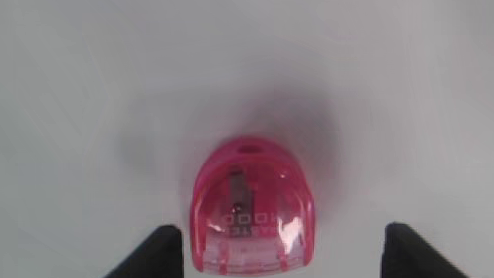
Operator: Find the true width of the pink pencil sharpener at pixel (252,216). Answer in m.
Robot: 0.04 metres
Operator: Work out how far the pink pencil sharpener at pixel (252,216) is from the camera's viewpoint. Answer in m.
Robot: 0.14 metres
